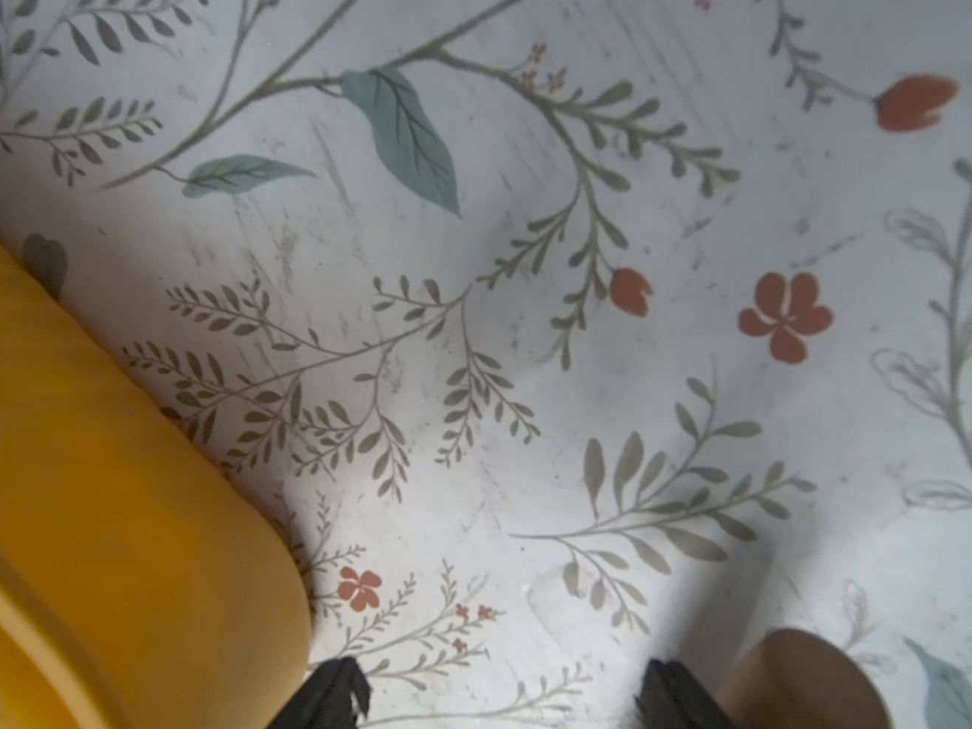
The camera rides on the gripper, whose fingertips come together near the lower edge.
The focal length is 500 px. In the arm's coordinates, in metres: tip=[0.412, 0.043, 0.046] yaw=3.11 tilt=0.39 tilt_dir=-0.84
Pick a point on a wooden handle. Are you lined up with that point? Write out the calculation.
Wooden handle: pixel (802, 700)
Where the gripper would land: (548, 581)
Gap right in the picture ≈ 0.050 m
Gap up in the picture ≈ 0.008 m, after correcting for the viewing angle (in raw pixels, the point is below the landing spot)
Picture right, in the arm's axes = (cos(yaw), sin(yaw)) = (cos(3.11), sin(3.11)) = (-1.000, 0.032)
Picture up, in the arm's axes = (-sin(yaw), cos(yaw)) = (-0.032, -1.000)
Move = gap right · picture right + gap up · picture up = 0.050 · (-1.000, 0.032) + 0.008 · (-0.032, -1.000) = (-0.050, -0.006) m
Target = tip + move = (0.412, 0.043) + (-0.050, -0.006) = (0.362, 0.037) m
Distance to move = √((-0.050)² + (-0.006)²) = 0.050 m
Lined up (within 0.02 m)? 0.050 ≥ 0.02, so no
